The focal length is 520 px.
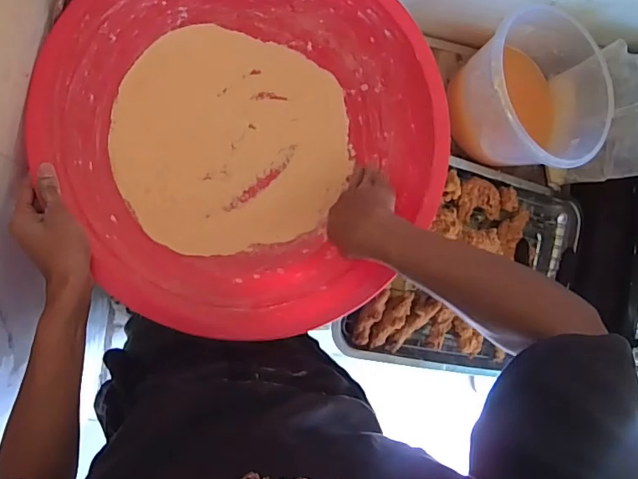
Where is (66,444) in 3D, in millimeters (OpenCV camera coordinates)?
(-212, 198, 401)

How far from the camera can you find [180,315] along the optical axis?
49.3 cm

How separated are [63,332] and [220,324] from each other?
0.514ft

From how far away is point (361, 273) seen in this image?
582 mm

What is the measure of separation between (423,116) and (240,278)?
28.6 centimetres

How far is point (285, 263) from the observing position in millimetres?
633

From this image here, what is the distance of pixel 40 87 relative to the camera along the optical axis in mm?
441

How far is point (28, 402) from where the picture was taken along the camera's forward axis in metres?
0.394

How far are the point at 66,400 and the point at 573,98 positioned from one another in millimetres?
763

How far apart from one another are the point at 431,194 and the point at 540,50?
1.066ft

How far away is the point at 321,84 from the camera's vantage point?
0.672 metres

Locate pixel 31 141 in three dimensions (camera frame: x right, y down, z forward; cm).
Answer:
(-28.0, -8.8, 44.0)

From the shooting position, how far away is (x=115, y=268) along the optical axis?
48.4 centimetres

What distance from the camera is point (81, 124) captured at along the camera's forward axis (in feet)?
1.738

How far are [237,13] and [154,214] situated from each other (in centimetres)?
28.1

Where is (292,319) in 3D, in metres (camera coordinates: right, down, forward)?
(-0.025, 0.081, 0.523)

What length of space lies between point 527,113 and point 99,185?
0.630 m

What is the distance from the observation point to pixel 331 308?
53.2cm
